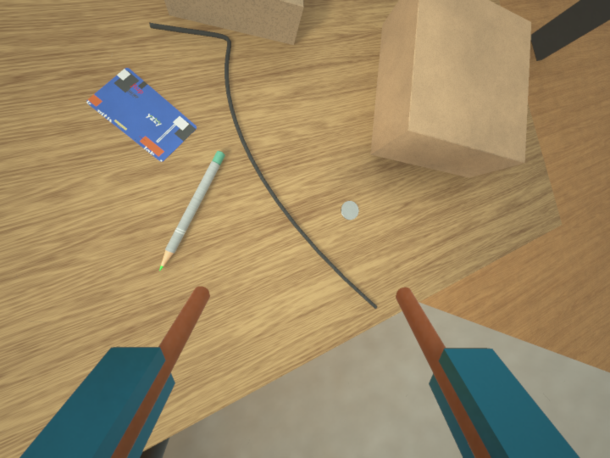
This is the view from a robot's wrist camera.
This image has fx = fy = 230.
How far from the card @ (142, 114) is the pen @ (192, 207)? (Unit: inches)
4.3
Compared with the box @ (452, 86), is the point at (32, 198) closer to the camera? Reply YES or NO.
YES
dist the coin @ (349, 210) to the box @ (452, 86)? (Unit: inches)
6.9
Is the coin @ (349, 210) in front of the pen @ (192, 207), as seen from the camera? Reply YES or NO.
NO
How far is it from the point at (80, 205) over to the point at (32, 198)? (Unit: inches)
1.4
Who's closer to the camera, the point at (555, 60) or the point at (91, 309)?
point at (91, 309)
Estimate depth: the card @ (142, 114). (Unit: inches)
9.2
